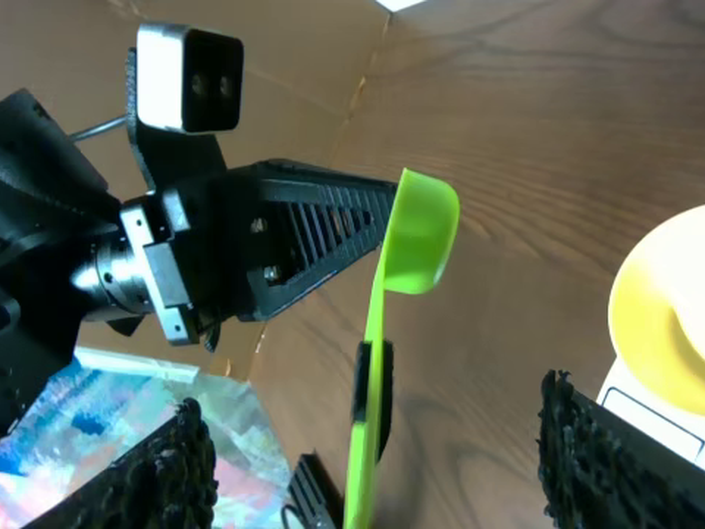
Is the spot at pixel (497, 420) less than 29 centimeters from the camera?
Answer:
No.
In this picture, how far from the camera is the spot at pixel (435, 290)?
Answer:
57.6 centimeters.
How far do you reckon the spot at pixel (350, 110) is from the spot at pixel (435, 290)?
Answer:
51.1 centimeters.
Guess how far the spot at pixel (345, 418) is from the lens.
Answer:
66.5 centimeters.
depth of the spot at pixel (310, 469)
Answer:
67.0 centimeters.
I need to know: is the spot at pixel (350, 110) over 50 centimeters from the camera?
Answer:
Yes.
